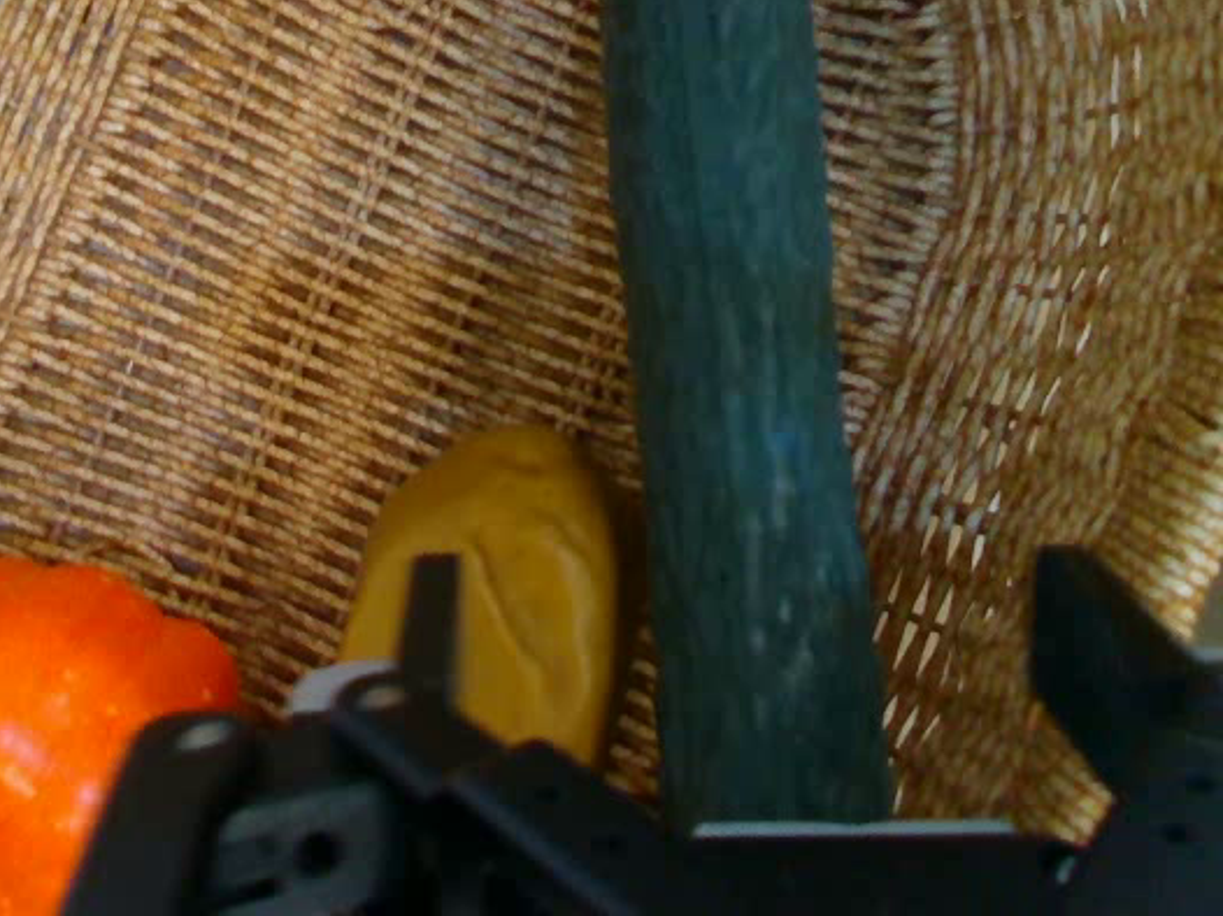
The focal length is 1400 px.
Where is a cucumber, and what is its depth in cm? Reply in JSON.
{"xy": [761, 596], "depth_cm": 20.7}
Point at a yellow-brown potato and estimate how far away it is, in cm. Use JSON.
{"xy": [508, 498], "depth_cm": 24.1}
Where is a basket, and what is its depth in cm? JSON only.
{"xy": [177, 182], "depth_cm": 30.7}
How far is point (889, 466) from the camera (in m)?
0.27
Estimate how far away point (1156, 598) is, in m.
0.21
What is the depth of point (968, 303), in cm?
27.4
